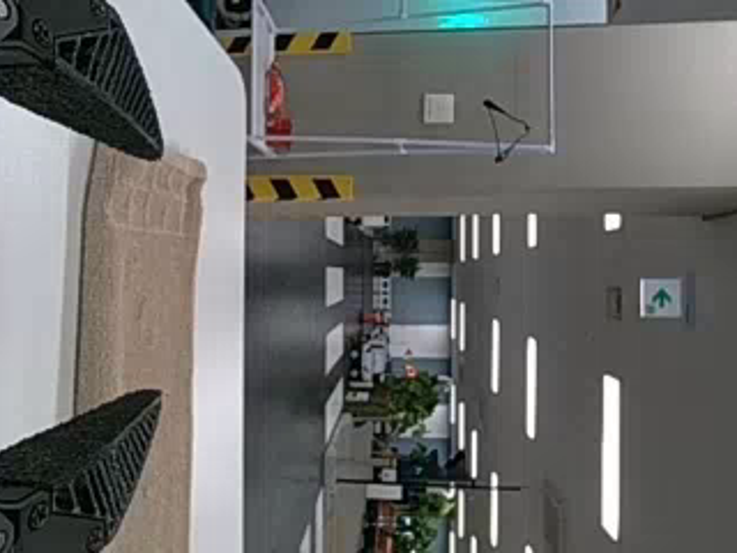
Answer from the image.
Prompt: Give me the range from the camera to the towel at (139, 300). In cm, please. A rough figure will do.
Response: roughly 37 cm

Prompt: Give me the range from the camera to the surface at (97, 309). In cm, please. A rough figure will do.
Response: roughly 31 cm

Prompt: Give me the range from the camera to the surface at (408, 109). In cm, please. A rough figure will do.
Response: roughly 212 cm

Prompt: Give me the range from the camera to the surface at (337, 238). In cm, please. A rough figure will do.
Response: roughly 777 cm

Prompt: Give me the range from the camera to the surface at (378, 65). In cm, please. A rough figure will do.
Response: roughly 213 cm

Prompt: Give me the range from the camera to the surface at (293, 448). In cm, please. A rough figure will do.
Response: roughly 493 cm

